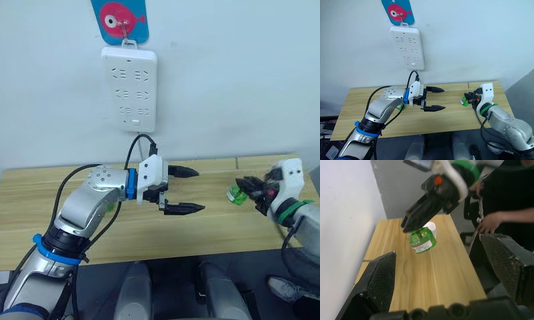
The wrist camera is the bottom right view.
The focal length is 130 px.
- range to the spot at pixel (447, 199): 8.0 in
- the green liquid bottle at (422, 240) distance from lens: 8.6 in
- distant one of the spot at pixel (444, 300), the spot at pixel (431, 186): The spot at pixel (444, 300)
- the green liquid bottle at (422, 240) → the spot at pixel (444, 300) length: 5.6 in
- the spot at pixel (421, 302) camera range: 10.4 in
- dist the spot at pixel (453, 228) to the spot at pixel (447, 199): 11.0 in
- the spot at pixel (327, 230)/the spot at pixel (453, 228) farther from lens: The spot at pixel (453, 228)
- camera range to the spot at pixel (324, 167): 10.5 in
